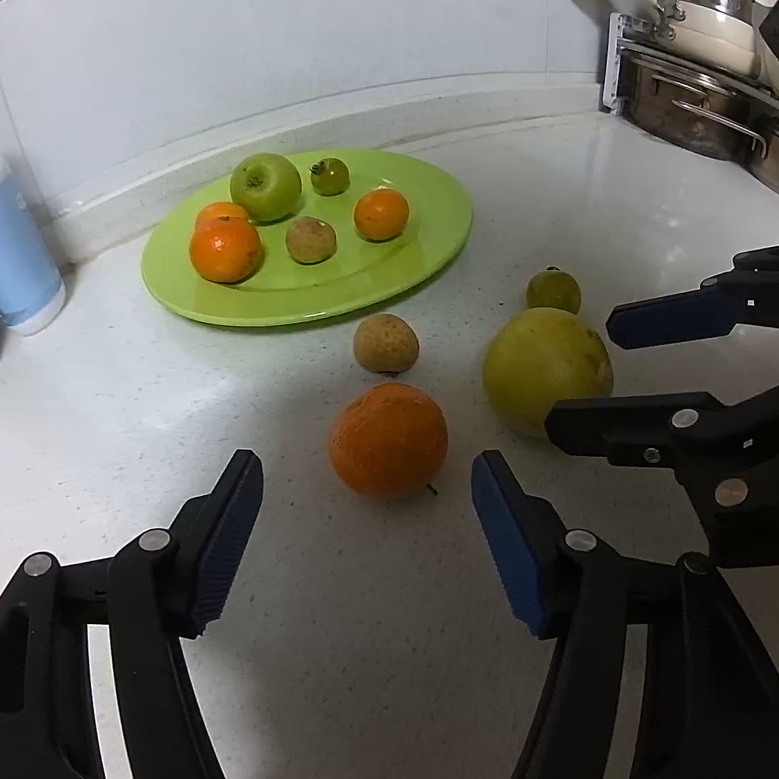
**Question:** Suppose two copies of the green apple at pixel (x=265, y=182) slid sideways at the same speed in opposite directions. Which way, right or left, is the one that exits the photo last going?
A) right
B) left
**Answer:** A

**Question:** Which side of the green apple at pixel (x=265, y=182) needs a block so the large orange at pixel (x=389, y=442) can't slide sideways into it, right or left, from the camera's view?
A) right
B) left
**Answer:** A

